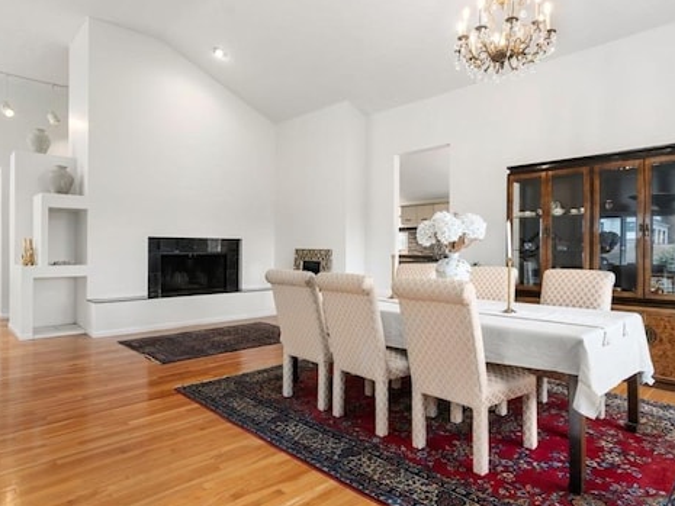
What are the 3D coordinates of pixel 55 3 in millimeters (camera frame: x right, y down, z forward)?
(-3200, -2839, 5172)

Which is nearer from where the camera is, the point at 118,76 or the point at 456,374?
the point at 456,374

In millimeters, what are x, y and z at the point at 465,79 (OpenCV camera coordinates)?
(1443, -1970, 5135)

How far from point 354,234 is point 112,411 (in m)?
3.97

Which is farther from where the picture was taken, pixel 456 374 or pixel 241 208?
pixel 241 208

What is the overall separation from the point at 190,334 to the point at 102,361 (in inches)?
50.8

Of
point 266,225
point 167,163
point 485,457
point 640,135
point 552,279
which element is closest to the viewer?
point 485,457

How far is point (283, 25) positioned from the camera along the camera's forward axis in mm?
5192

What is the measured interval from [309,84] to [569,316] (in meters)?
4.82

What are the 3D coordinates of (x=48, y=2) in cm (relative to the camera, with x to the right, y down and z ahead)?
(-326, -284, 514)

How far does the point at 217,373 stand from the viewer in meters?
3.98

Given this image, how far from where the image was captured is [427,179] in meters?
8.64

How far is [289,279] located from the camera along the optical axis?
3.02 meters

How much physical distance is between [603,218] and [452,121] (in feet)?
7.18

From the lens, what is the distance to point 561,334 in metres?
2.09

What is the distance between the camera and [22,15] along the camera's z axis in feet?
17.7

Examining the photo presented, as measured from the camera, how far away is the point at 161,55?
6172mm

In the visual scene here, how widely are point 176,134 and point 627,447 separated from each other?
606cm

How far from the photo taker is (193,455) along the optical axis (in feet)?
8.06

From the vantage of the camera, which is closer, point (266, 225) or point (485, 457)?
point (485, 457)

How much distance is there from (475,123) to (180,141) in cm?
396

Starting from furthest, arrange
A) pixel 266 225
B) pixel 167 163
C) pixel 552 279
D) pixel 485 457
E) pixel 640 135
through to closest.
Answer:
1. pixel 266 225
2. pixel 167 163
3. pixel 640 135
4. pixel 552 279
5. pixel 485 457

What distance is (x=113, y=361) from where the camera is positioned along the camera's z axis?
14.3 ft
